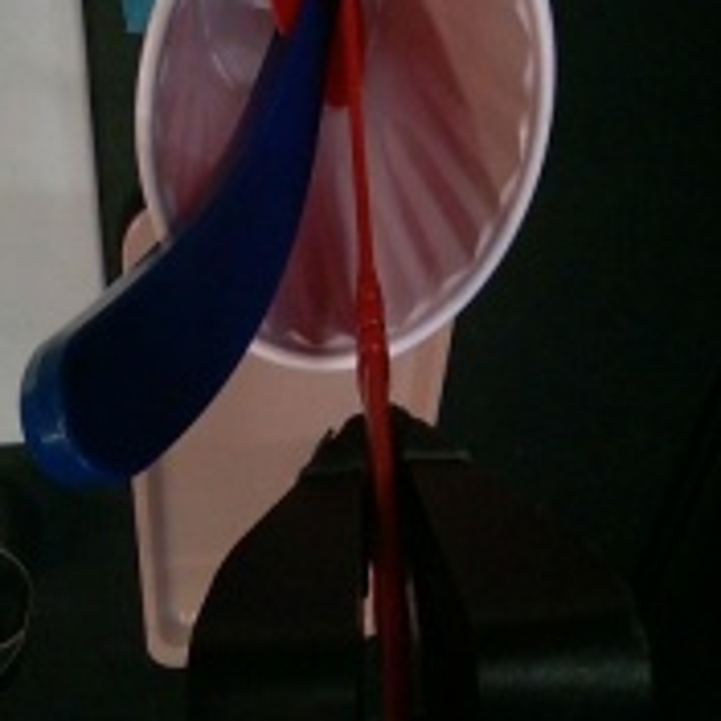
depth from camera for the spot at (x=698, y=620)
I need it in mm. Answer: 421mm
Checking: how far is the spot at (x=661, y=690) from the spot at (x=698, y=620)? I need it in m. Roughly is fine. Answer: 0.05m
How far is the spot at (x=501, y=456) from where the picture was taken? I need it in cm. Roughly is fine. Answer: 36cm
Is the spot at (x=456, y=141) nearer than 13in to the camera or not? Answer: yep
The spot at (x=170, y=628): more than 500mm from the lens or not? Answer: nope
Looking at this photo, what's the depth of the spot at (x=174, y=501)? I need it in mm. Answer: 313mm
